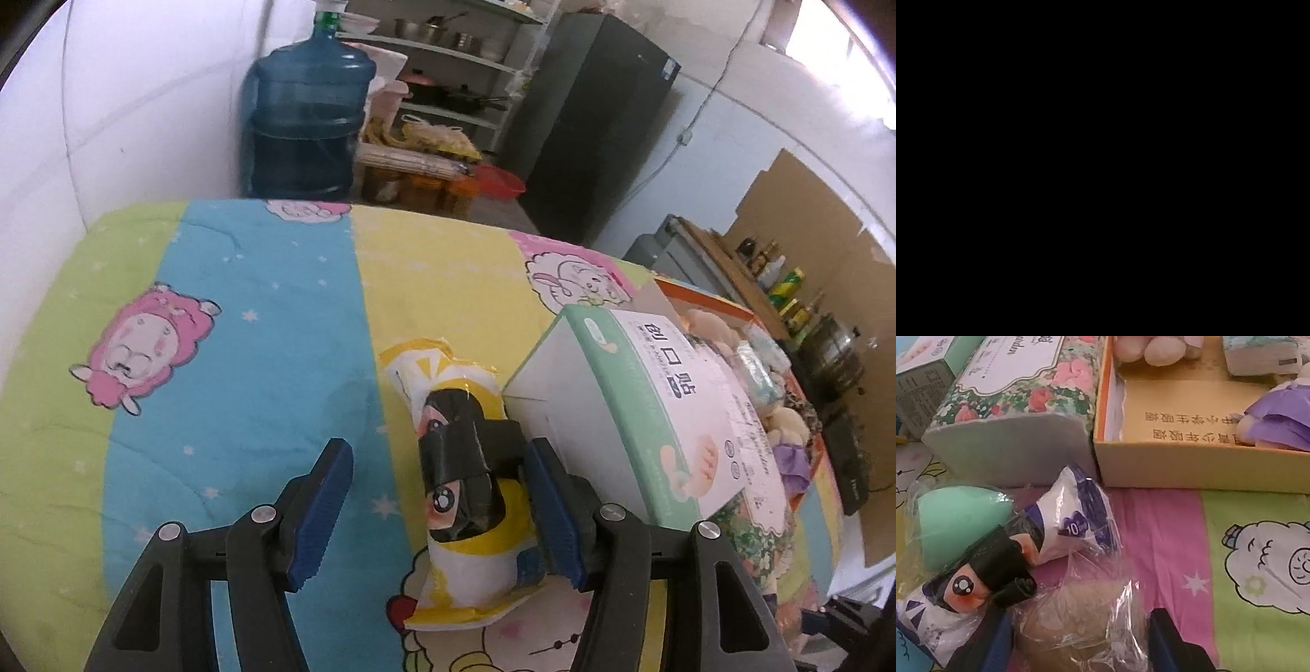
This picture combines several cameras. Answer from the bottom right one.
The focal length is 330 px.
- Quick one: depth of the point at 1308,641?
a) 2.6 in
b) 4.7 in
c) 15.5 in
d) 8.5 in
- b)
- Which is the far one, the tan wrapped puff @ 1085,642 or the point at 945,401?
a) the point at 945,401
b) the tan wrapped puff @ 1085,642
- a)
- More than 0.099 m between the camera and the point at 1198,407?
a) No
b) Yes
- b)
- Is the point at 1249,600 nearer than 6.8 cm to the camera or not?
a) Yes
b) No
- b)
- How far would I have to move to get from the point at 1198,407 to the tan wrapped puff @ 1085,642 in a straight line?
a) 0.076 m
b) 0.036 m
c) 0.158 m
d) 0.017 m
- c)
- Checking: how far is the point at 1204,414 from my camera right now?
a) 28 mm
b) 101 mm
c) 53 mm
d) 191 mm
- d)
